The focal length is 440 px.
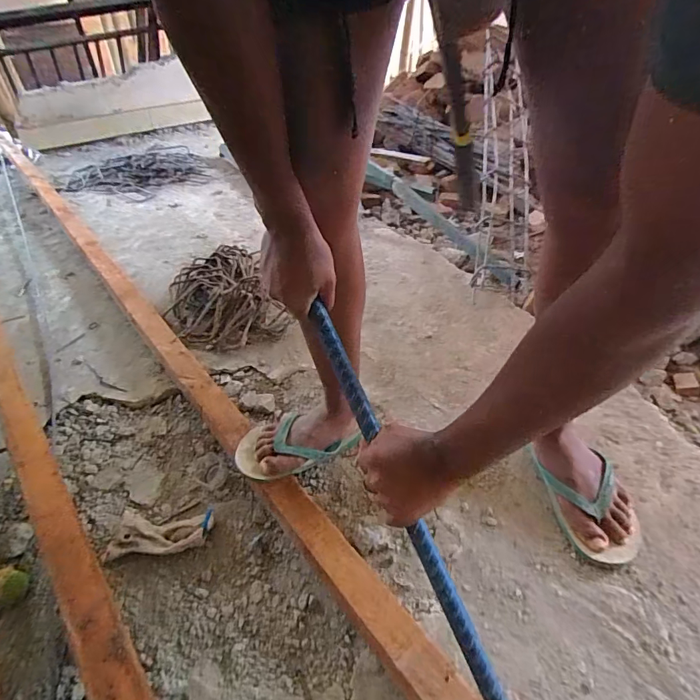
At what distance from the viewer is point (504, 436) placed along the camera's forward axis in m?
0.38

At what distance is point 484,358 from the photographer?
0.98 m

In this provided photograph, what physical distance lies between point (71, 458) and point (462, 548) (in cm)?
73.6

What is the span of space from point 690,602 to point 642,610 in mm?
68

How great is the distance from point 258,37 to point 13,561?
0.85 meters

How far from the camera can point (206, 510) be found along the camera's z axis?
2.471 feet

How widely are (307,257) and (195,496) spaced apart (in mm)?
521

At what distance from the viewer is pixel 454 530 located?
700 millimetres

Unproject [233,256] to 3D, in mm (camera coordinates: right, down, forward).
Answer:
(-326, -259, 1205)

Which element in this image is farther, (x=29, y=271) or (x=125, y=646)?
(x=29, y=271)

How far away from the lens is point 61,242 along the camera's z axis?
145.6cm

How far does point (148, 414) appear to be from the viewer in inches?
35.75

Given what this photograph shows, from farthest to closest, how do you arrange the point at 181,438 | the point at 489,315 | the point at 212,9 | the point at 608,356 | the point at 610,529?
the point at 489,315 → the point at 181,438 → the point at 610,529 → the point at 212,9 → the point at 608,356

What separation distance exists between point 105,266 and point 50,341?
278 millimetres

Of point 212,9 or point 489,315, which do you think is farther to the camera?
point 489,315

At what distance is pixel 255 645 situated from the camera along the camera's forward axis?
59.8 centimetres

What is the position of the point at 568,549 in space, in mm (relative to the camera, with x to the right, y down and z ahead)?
(324, 297, 669)

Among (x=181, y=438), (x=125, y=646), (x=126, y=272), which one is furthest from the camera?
(x=126, y=272)

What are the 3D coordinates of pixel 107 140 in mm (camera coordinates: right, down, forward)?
(-1194, -1027, 2099)

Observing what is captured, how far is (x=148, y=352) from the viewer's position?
3.343 ft

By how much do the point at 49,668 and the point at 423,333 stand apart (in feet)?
2.94

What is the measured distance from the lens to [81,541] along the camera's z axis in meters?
0.61

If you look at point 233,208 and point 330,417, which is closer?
point 330,417
